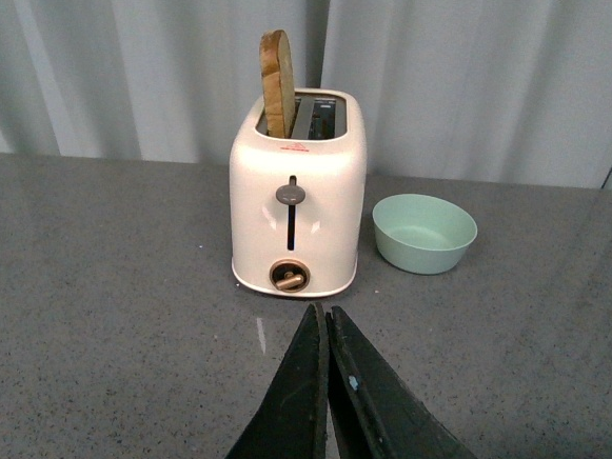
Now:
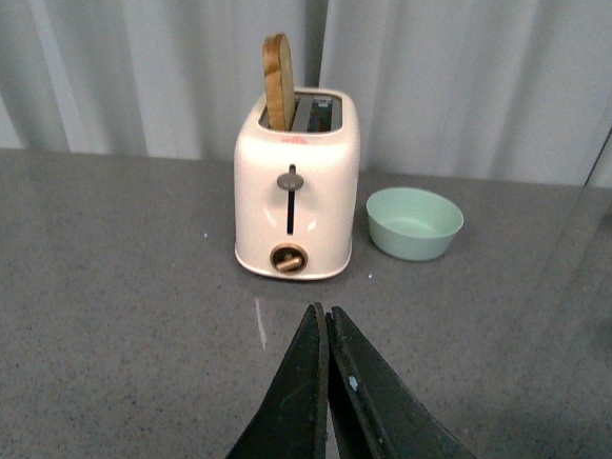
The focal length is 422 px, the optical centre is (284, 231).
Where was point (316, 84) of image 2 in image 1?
[318, 83]
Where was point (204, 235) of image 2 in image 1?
[200, 246]
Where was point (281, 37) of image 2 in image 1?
[280, 34]
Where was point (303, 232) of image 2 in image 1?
[305, 247]
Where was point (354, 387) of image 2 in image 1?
on the gripper
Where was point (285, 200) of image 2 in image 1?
[286, 214]
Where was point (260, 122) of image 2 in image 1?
[258, 128]
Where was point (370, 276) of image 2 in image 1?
[377, 291]
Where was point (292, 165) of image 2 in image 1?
[292, 176]
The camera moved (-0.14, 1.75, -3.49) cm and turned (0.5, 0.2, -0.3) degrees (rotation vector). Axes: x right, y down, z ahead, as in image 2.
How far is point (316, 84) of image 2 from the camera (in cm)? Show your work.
Match in image 1: (318, 83)
Lens distortion: small
Corrected for the turn = (318, 83) rotated by (-0.5, -0.2, 0.3) degrees = (317, 87)
Shift in y = 87 - 84 = 3 px, too small to triangulate
Depth by eye ~ 66.4 cm
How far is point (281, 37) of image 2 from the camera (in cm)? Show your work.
Match in image 1: (280, 34)
Lens distortion: small
Corrected for the turn = (280, 34) rotated by (-0.5, -0.2, 0.3) degrees = (280, 38)
Shift in x = 280 - 281 = -1 px, too small to triangulate
Depth by eye ~ 43.9 cm
